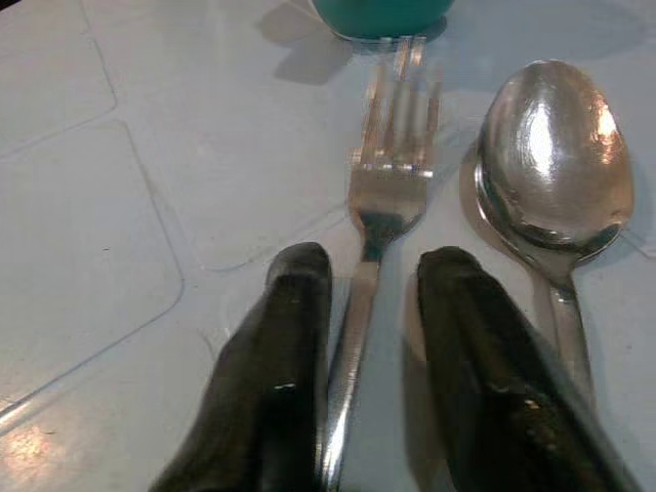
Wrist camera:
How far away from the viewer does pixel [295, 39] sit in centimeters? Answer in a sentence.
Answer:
In this image, the depth of pixel [295, 39] is roughly 21cm.
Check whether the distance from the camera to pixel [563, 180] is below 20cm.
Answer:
Yes
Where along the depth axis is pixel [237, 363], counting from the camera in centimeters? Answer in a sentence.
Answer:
Pixel [237, 363] sits 7cm from the camera.
